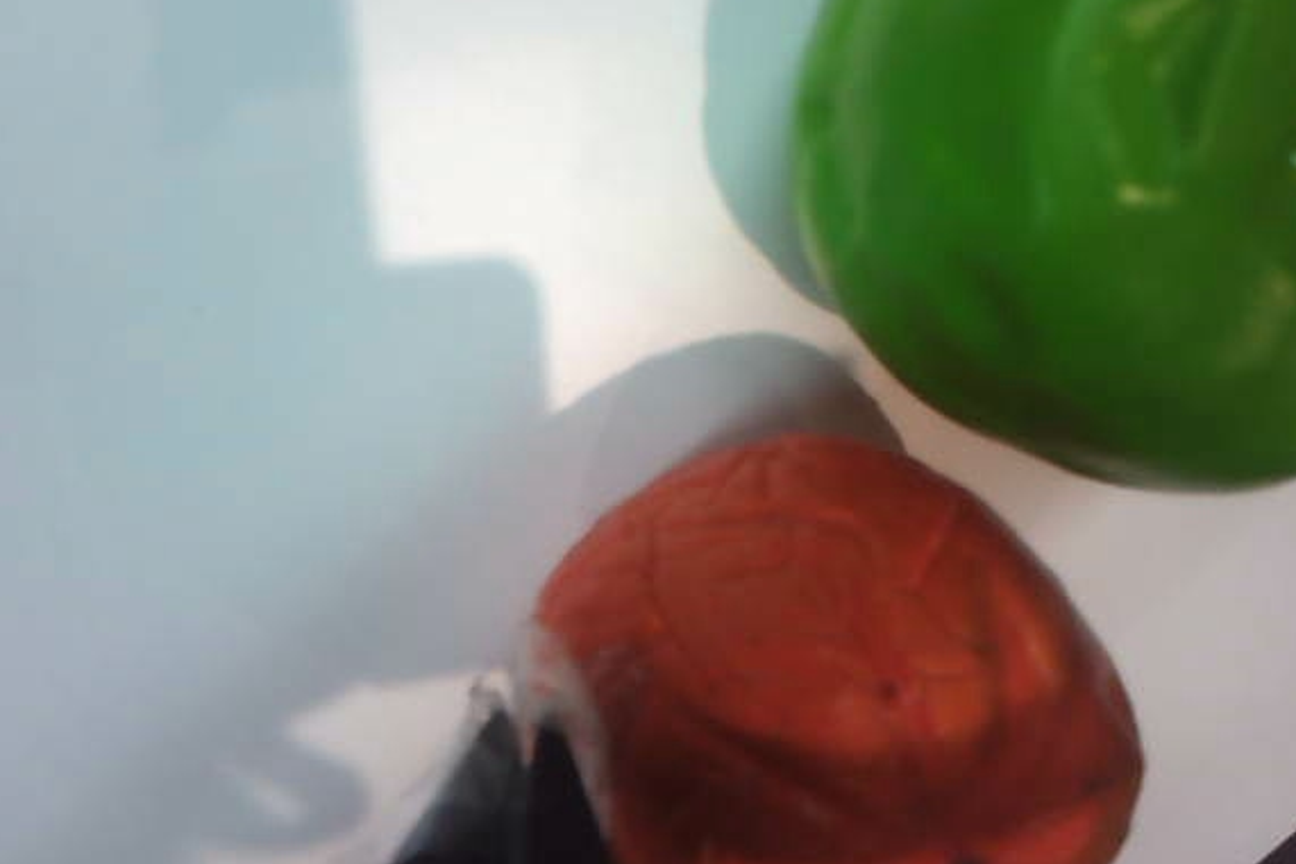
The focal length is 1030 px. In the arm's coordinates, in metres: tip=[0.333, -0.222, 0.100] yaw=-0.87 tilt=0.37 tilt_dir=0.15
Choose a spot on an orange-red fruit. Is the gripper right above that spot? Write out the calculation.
Orange-red fruit: pixel (840, 672)
Where the gripper would land: (477, 519)
Gap right in the picture ≈ 0.034 m
Gap up in the picture ≈ 0.001 m
Picture right, in the arm's axes = (cos(yaw), sin(yaw)) = (cos(-0.87), sin(-0.87)) = (0.645, -0.764)
Picture up, in the arm's axes = (-sin(yaw), cos(yaw)) = (0.764, 0.645)
Move = gap right × picture right + gap up × picture up = 0.034 × (0.645, -0.764) + 0.001 × (0.764, 0.645) = (0.023, -0.025) m
New position = tip + move = (0.333, -0.222) + (0.023, -0.025) = (0.356, -0.247) m
Distance to move = √(0.023² + (-0.025)²) = 0.034 m
Lined up (within 0.02 m)? 0.034 ≥ 0.02, so no
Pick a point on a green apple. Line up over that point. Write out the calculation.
Green apple: pixel (1074, 139)
Where the gripper would land: (477, 519)
Gap right in the picture ≈ 0.046 m
Gap up in the picture ≈ 0.057 m
Picture right, in the arm's axes = (cos(yaw), sin(yaw)) = (cos(-0.87), sin(-0.87)) = (0.645, -0.764)
Picture up, in the arm's axes = (-sin(yaw), cos(yaw)) = (0.764, 0.645)
Move = gap right × picture right + gap up × picture up = 0.046 × (0.645, -0.764) + 0.057 × (0.764, 0.645) = (0.073, 0.002) m
New position = tip + move = (0.333, -0.222) + (0.073, 0.002) = (0.406, -0.220) m
Distance to move = √(0.073² + 0.002²) = 0.073 m
Lined up before the move (within 0.02 m)? 0.073 ≥ 0.02, so no
